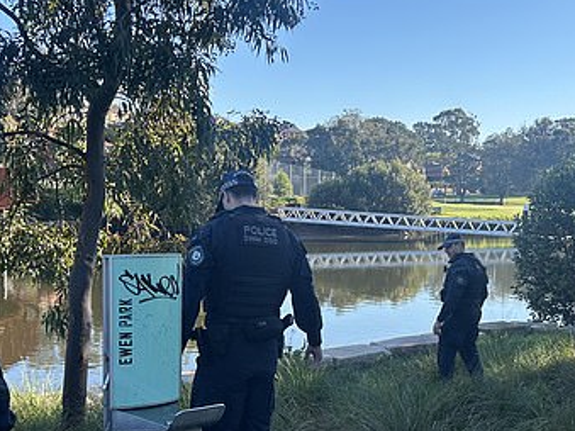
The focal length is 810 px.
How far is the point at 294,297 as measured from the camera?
4144 mm

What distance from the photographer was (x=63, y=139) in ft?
19.3

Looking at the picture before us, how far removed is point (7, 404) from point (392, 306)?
19.1 m

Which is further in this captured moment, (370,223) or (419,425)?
(370,223)

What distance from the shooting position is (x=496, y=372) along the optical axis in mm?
7557

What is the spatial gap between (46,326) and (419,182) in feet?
172

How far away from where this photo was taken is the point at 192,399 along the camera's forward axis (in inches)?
152

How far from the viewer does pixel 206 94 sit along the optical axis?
5.45m

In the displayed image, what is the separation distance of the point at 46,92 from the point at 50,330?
5.94ft

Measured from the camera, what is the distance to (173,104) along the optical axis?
18.2 ft

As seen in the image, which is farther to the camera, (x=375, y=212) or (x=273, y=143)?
(x=375, y=212)

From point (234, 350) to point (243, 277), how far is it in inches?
13.4

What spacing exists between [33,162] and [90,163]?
0.57m

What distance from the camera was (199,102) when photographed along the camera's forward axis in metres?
5.37

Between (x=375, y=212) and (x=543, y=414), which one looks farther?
(x=375, y=212)

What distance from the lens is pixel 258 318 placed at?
12.5ft

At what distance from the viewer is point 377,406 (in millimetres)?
5077

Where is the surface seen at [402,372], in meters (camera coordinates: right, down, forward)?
(1.12, 1.52, 7.70)

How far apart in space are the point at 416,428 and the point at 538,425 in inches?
43.3

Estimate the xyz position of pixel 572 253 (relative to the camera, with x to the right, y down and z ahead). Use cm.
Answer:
(495, 66, 1374)

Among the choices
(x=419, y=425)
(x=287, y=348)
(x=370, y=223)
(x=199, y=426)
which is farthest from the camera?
(x=370, y=223)

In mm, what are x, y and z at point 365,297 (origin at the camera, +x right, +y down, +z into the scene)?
(2342, 2468, 24041)

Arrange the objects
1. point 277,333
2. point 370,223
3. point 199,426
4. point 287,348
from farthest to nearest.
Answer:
1. point 370,223
2. point 287,348
3. point 277,333
4. point 199,426
